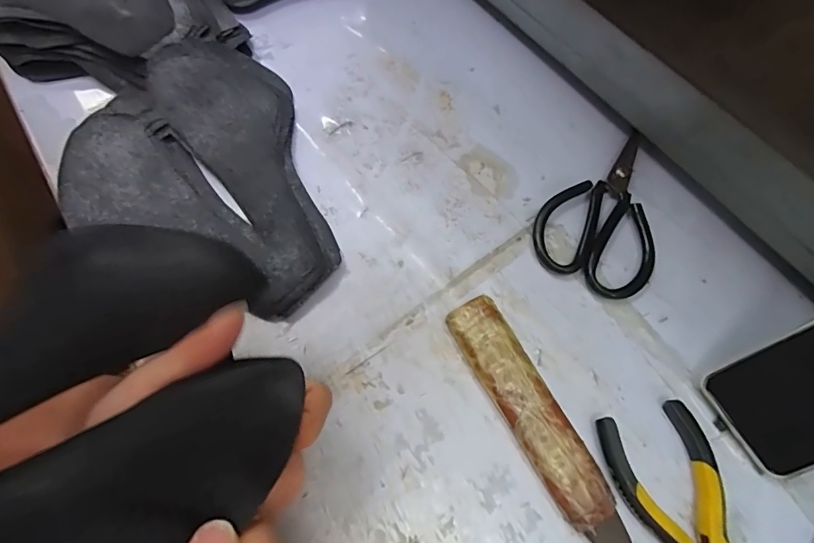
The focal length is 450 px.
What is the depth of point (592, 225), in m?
0.389
